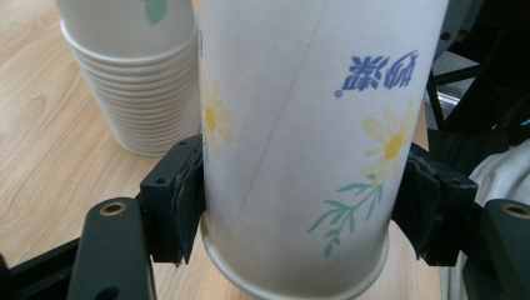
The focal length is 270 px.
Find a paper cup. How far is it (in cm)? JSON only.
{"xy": [315, 65], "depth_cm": 5.2}
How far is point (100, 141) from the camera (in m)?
0.215
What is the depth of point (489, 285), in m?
0.062
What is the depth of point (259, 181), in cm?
6.6
